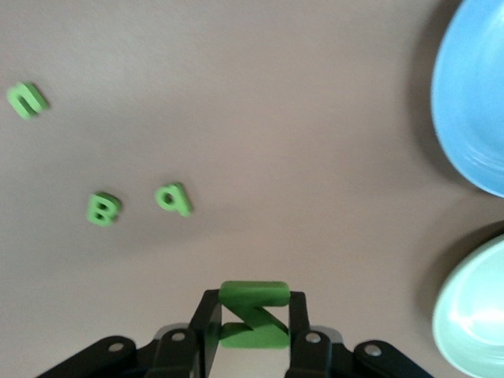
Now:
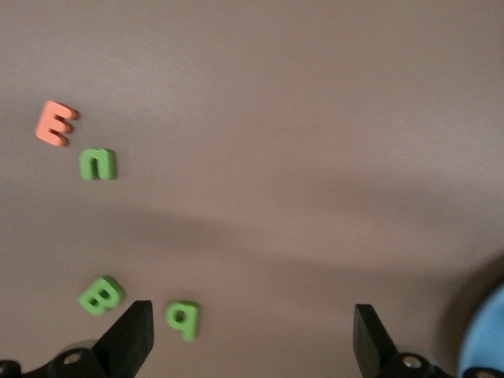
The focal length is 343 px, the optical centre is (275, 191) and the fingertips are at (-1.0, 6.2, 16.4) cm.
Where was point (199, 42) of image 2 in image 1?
out of view
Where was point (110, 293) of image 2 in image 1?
[107, 204]
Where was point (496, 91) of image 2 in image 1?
out of view
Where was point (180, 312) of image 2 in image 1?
[167, 195]
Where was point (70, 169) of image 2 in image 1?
[12, 116]
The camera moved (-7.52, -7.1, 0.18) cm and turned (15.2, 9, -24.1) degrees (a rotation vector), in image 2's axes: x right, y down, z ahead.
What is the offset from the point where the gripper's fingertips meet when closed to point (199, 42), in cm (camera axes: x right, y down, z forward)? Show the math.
Match in image 1: out of view, so can't triangulate
Depth by eye ≈ 26.1 cm
Right of the camera = (x − centre x) × depth / focal length = (199 − 275) × 26.1 / 343 = -5.8 cm
Down from the camera = (y − centre y) × depth / focal length = (42 − 191) × 26.1 / 343 = -11.3 cm
Offset = (right, down, depth) − fingertips = (-5.8, -11.3, 26.1) − (-1.0, 6.2, 16.4) = (-4.8, -17.5, 9.7) cm
Would the fingertips close on that exact spot? no
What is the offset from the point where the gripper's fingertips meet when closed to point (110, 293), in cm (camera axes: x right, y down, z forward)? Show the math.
Match in image 1: (107, 204)
Lens distortion: small
Without the rotation = (107, 204) rotated by (-15.2, -9, 24.1) degrees = (22, 209)
Parallax in x = 22 − 110 = -88 px
Pixels from centre = 22 − 275 = -253 px
Depth = (focal length × move right − pixels from centre × move ahead) / parallax = (343 × (-7.52) − (-253) × 0.18) / (-88) = (-2579.36 − (-45.54)) / (-88) = -2533.82 / (-88) = 28.8 cm
Right of the camera ≈ -14.0 cm
Down from the camera ≈ 8.7 cm
Offset = (right, down, depth) − fingertips = (-14.0, 8.7, 28.8) − (-1.0, 6.2, 16.4) = (-13.0, 2.5, 12.4) cm
Would the fingertips close on that exact spot? no
